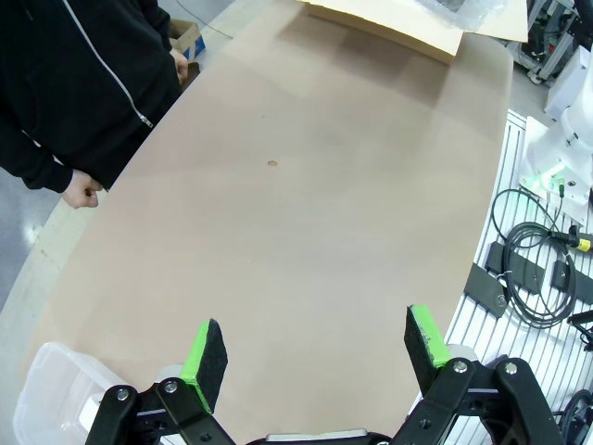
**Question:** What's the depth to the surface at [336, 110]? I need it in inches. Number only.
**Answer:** 22

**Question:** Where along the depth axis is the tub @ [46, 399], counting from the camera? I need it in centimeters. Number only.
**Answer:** 36

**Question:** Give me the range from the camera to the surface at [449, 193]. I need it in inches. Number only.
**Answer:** 20

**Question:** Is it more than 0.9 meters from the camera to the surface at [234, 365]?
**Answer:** no

